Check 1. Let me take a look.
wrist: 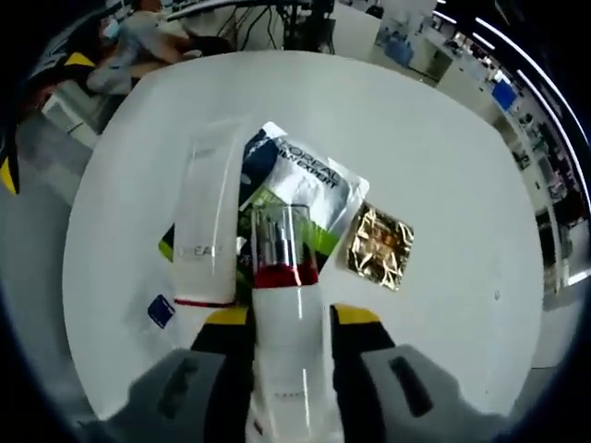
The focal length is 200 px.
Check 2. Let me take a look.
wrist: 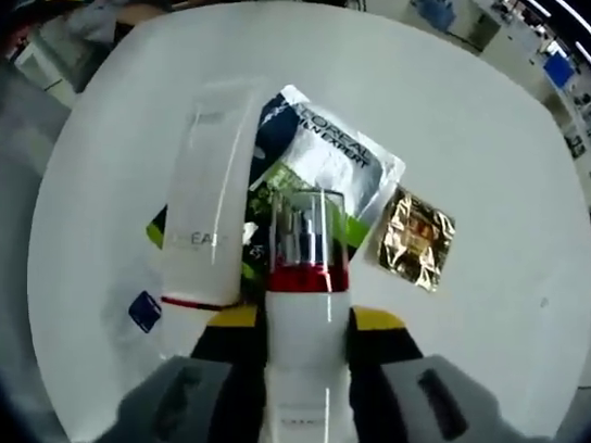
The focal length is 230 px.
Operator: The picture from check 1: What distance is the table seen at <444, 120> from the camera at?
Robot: ~25.3 centimetres.
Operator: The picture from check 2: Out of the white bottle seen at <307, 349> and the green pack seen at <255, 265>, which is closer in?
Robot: The white bottle.
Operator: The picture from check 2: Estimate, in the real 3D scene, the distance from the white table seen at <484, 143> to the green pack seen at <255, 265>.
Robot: ~27.6 centimetres.
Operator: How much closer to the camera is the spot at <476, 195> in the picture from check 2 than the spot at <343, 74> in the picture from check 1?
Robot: 8.6 centimetres.
